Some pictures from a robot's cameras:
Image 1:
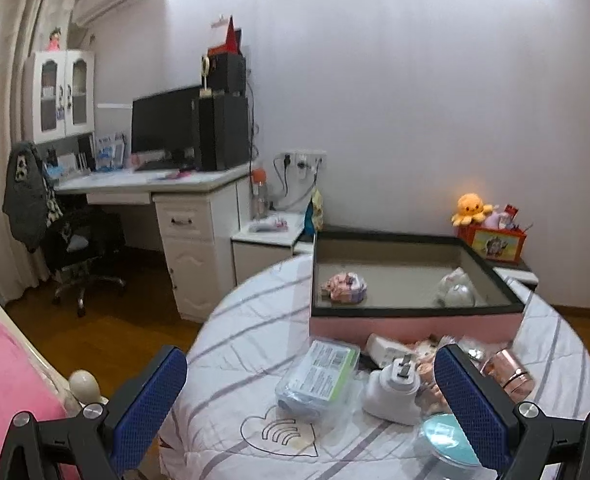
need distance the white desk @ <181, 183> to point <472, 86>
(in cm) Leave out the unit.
143.7
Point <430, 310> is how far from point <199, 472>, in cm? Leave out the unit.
28.8
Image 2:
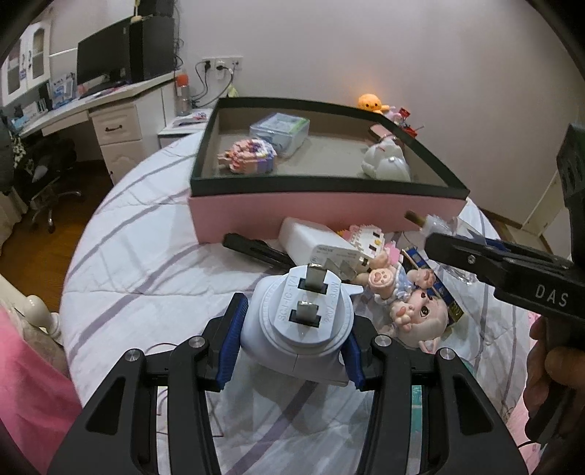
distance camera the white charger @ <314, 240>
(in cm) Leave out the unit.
13.4
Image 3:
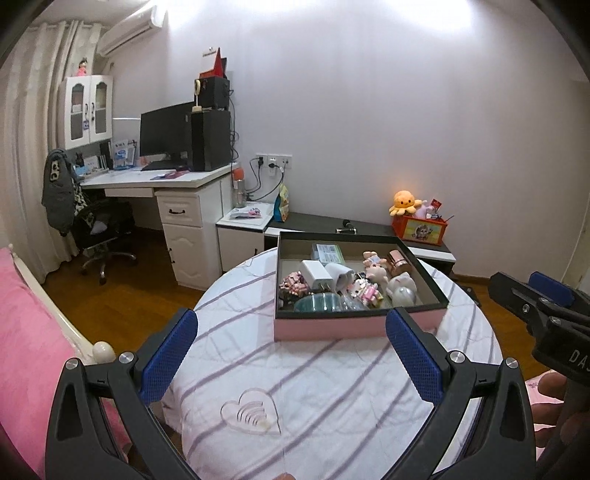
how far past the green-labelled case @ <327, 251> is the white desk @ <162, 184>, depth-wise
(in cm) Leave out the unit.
61.1
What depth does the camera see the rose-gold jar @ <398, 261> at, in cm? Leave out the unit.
42.0
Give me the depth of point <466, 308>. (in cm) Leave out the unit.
34.6
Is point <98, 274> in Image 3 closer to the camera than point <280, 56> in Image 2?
no
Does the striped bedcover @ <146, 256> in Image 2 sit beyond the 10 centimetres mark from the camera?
yes
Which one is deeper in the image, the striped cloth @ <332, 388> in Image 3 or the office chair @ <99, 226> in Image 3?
office chair
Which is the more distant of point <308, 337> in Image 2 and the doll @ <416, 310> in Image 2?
doll @ <416, 310> in Image 2
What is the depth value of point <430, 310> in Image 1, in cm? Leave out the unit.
30.1
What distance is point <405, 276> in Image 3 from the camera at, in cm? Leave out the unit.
36.8
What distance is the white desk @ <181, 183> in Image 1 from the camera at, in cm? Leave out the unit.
116.7
